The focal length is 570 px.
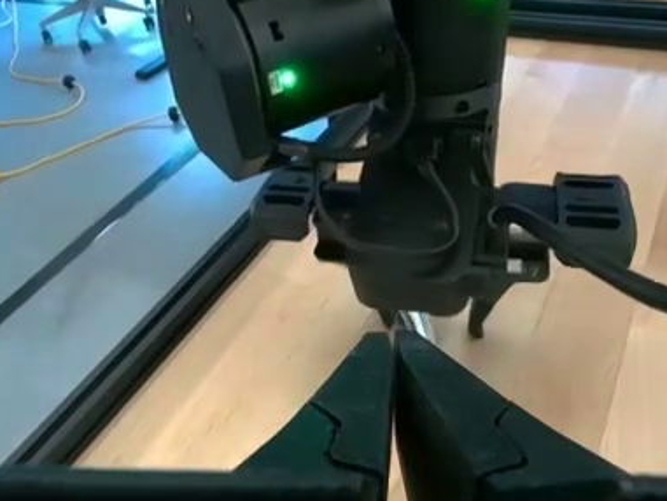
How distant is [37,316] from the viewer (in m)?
1.558

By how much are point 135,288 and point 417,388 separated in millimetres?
1626

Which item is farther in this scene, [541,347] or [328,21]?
[541,347]

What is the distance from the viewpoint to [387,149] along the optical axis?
0.229 m

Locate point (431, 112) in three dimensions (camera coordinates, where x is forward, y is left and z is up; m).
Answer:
(0.222, -0.038, 0.053)

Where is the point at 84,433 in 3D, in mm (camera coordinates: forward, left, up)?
(302, 135, -100)

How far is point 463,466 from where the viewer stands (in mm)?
62

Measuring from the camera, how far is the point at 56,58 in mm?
2957

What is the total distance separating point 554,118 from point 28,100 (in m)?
2.726

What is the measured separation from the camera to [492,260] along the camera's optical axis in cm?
22.9

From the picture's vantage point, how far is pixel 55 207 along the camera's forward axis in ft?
6.390

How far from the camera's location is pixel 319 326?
349 mm

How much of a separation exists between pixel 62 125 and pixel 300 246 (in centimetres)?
235.4

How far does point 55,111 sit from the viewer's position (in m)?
2.507

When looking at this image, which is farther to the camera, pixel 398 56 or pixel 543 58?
pixel 543 58

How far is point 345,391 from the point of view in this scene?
0.256 ft

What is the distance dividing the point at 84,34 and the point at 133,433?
133.10 inches

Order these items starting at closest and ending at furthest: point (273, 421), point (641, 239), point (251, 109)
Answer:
point (251, 109) → point (273, 421) → point (641, 239)

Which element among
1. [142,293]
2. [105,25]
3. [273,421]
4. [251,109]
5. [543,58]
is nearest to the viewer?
[251,109]

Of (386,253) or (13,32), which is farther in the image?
(13,32)

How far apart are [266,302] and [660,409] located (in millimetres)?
229

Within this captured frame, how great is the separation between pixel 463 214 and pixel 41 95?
2.883 m

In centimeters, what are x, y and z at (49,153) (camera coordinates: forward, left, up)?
(223.4, 112.7, 38.5)
